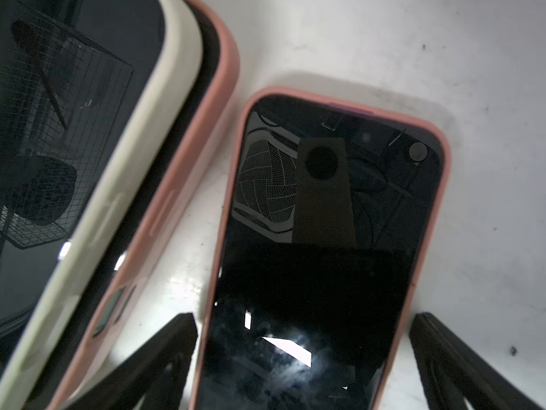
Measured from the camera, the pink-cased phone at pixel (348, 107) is 8 cm away.
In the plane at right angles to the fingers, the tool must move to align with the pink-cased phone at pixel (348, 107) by 2 cm to the right and 8 cm up.
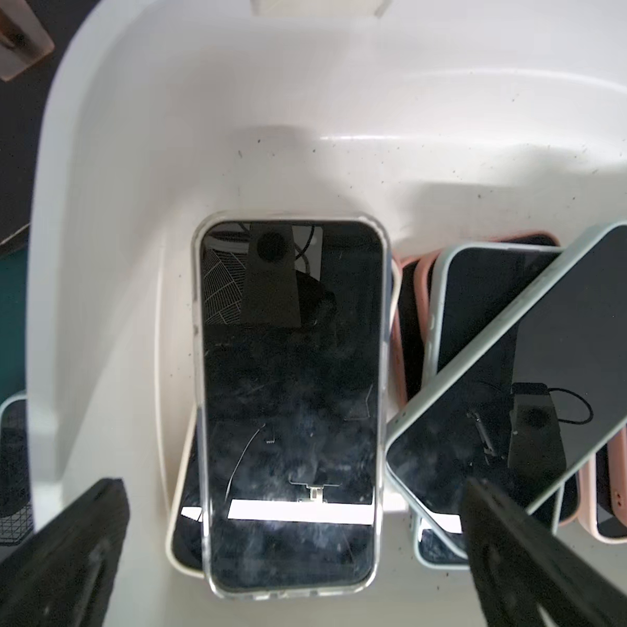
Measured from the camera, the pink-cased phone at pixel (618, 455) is 18 cm away.
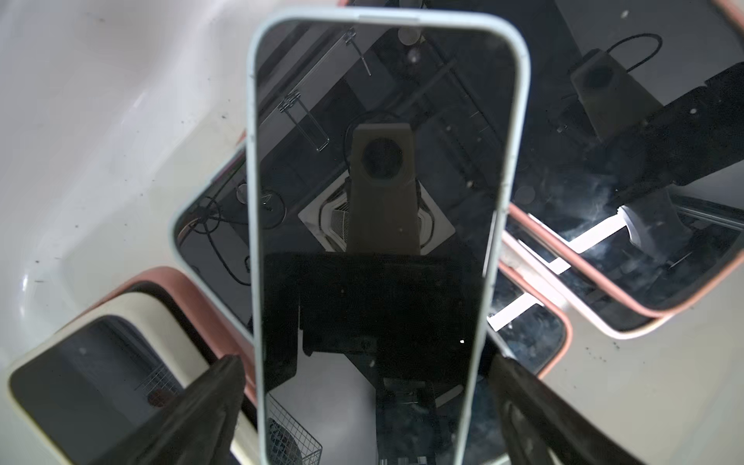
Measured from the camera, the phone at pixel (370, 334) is 9 cm away.
